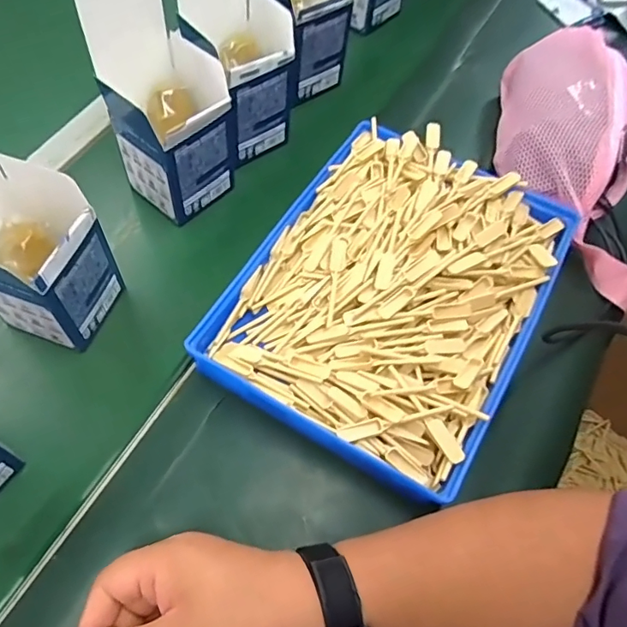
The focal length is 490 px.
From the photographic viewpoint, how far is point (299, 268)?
0.46m

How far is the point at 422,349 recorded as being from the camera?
0.42 metres

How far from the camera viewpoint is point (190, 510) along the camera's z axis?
13.87 inches

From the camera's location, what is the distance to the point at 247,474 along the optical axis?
38.0 cm

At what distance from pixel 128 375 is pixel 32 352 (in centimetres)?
8.6

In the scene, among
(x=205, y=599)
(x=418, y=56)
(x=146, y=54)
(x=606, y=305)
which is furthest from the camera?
(x=418, y=56)

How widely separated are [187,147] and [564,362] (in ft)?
1.22

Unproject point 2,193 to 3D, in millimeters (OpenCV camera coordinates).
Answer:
(-245, -92, 373)

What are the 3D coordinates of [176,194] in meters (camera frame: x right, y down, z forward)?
(-0.135, -0.110, 0.477)

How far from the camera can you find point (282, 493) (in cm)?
37.5

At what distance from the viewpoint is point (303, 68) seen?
1.948 ft

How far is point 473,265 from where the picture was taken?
45.1 cm

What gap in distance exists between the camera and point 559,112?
1.812ft

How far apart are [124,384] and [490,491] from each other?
0.32 metres

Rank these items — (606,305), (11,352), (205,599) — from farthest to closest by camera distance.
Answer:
1. (606,305)
2. (11,352)
3. (205,599)

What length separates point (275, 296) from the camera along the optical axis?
447 millimetres

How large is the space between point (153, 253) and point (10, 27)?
0.52 meters

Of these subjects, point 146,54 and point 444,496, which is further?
point 146,54

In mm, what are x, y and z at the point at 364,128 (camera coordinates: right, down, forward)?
(47, -182, 534)

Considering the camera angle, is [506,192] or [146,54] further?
[506,192]

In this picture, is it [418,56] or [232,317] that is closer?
[232,317]

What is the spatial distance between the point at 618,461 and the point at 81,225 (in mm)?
933

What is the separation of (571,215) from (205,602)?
0.46 meters
